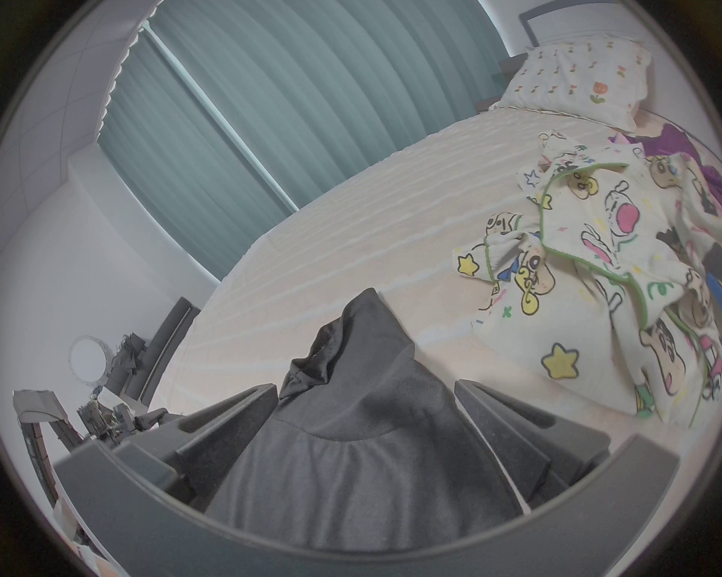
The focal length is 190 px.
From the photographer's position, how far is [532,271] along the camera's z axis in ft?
0.335

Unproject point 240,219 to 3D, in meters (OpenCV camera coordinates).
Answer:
(-1.082, -0.617, 1.528)

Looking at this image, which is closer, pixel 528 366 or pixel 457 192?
pixel 528 366

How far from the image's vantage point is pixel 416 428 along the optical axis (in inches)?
4.14

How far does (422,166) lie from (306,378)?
0.555 meters

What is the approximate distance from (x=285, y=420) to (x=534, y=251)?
0.840ft

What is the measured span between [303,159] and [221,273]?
1.770 metres

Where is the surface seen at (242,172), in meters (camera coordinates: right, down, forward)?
(-0.904, -0.885, 1.210)

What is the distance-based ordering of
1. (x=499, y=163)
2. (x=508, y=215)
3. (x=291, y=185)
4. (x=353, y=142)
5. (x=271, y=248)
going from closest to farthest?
(x=508, y=215) → (x=499, y=163) → (x=271, y=248) → (x=353, y=142) → (x=291, y=185)

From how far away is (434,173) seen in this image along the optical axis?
0.390m

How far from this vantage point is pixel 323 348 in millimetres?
194

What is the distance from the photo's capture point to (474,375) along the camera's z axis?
0.383ft

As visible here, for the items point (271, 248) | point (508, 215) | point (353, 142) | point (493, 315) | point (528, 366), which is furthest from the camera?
point (353, 142)

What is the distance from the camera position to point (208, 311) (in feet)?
2.491

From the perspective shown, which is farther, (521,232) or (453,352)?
(453,352)

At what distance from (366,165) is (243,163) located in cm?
91.9

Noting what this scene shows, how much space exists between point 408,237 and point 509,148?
0.334m

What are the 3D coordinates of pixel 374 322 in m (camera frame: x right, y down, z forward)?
(0.014, 0.033, 0.187)

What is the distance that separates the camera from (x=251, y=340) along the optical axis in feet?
1.087

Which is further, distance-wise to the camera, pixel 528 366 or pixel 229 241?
pixel 229 241

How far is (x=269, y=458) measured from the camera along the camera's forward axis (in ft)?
0.471

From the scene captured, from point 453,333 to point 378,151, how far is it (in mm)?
1309

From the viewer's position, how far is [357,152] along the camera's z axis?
1.103 metres
